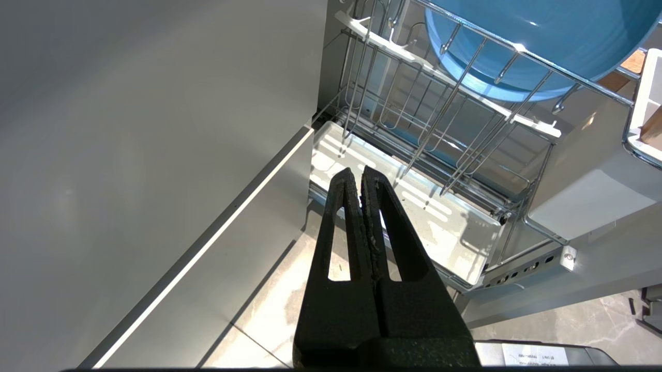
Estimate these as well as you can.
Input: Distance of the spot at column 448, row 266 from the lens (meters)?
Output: 0.625 meters
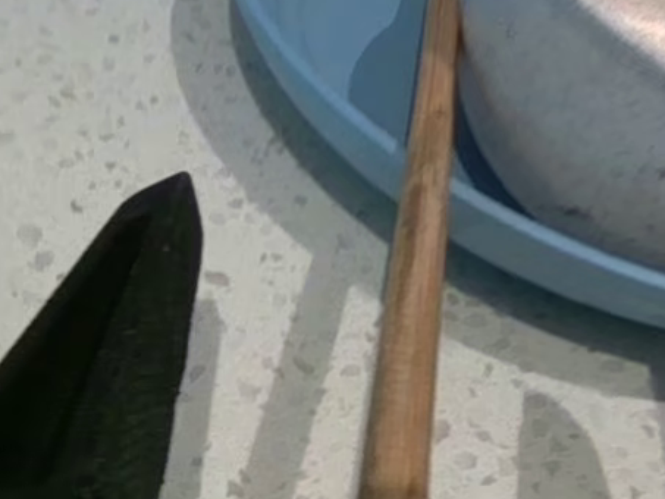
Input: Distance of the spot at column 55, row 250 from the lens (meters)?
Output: 0.164 meters
